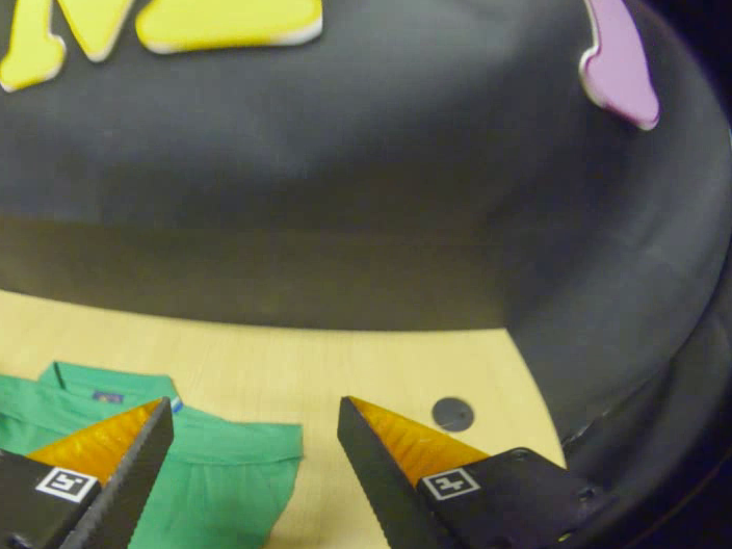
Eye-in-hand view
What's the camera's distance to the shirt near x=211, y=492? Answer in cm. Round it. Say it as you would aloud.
twenty centimetres

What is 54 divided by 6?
Nine.

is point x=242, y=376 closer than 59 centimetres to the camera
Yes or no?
yes

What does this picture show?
A green garment lies on a light wooden surface in front of two gripper fingers, with a large black covering behind it.

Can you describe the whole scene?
Two black gripper fingers with orange inner pads and square printed markers reach in from the bottom of the view. Beyond them, a green piece of clothing lies on a pale wooden surface with a dark round disc on it. A black covering with yellow and purple shapes on it fills the area behind and to the right.

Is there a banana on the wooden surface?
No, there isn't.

